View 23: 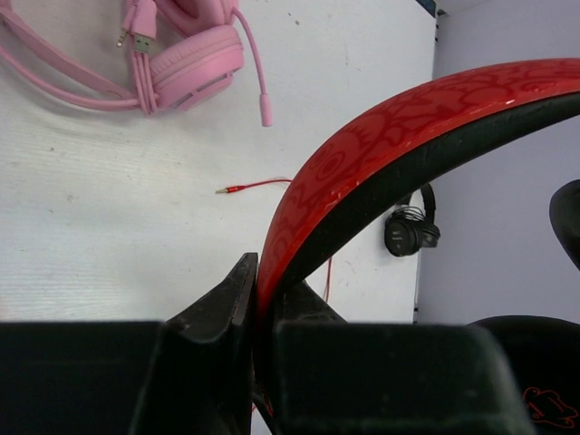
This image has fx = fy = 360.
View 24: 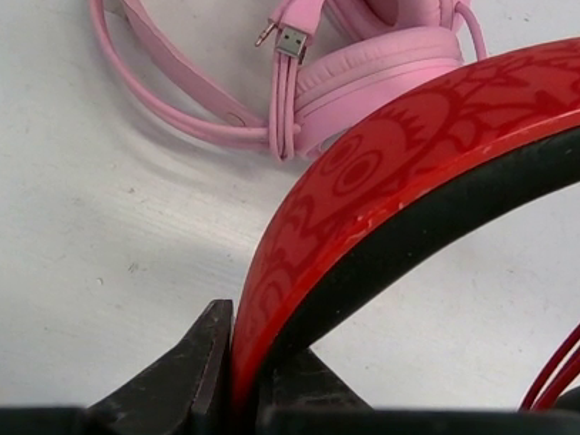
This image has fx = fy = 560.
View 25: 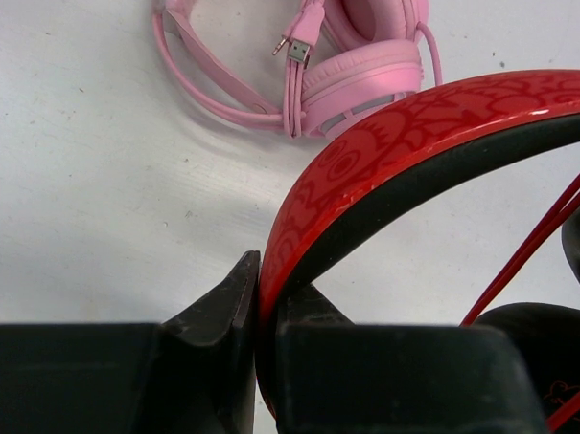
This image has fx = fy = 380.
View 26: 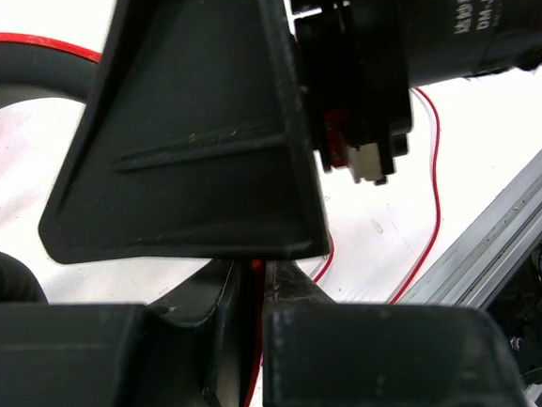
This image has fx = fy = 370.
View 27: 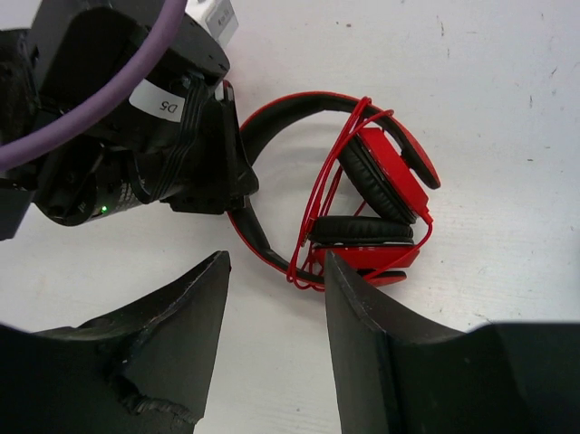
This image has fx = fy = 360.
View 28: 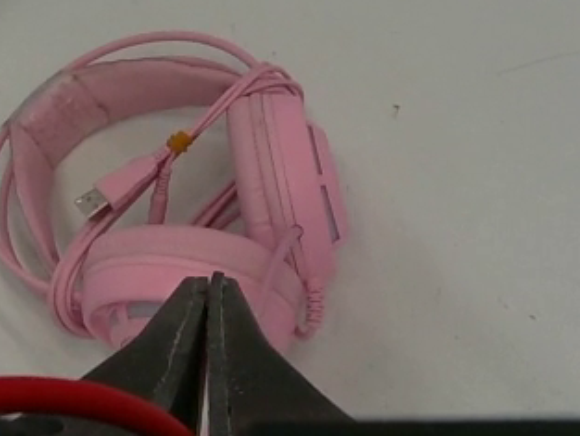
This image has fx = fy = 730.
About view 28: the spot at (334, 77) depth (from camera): 48.0 centimeters
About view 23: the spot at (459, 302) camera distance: 74.8 centimeters
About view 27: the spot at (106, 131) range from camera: 15.4 centimeters
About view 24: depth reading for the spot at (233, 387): 9.6 centimeters
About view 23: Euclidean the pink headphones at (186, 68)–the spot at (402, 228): 46.2 centimeters
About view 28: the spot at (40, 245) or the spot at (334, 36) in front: The spot at (40, 245)
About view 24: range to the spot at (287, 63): 28.9 centimeters
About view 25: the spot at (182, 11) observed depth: 27.9 centimeters
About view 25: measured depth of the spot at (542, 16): 43.8 centimeters
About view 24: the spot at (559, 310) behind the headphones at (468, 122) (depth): 34.0 centimeters
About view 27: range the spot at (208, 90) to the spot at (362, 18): 36.7 centimeters
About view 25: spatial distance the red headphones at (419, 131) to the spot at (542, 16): 49.7 centimeters
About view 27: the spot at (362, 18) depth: 44.5 centimeters
